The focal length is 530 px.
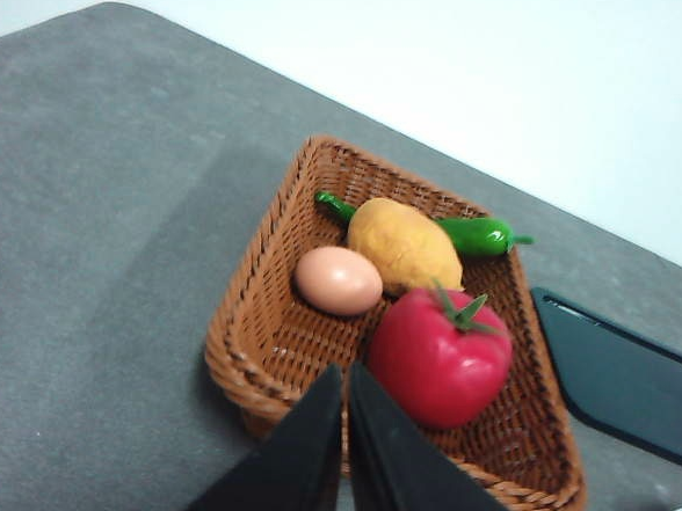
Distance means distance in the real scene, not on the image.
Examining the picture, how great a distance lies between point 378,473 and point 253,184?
39.9 centimetres

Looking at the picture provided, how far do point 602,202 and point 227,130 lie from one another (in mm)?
573

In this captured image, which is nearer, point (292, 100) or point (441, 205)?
point (441, 205)

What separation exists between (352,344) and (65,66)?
1.205 ft

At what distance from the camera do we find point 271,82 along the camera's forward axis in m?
0.68

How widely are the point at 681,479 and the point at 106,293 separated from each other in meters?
0.44

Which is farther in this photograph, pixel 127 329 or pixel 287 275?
pixel 287 275

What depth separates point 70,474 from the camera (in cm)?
22.0

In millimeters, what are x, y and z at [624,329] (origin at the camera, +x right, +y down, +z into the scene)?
(295, 77, 550)

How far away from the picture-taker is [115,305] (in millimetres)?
297

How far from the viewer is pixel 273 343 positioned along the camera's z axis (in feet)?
1.02

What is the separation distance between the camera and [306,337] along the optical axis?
328 mm

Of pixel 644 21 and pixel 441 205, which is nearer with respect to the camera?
pixel 441 205

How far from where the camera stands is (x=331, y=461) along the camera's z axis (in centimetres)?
10.0

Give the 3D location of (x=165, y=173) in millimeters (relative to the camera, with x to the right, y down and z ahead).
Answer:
(-138, -65, 416)

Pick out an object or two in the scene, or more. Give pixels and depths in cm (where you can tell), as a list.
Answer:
- orange-yellow fruit (405, 248): 36.4 cm
- brown wicker basket (256, 357)
- green pepper (476, 235): 42.0 cm
- pale pink fruit (336, 279): 33.0 cm
- deep-red tomato (441, 359): 27.0 cm

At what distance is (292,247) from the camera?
35.2cm

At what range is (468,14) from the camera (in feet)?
2.15
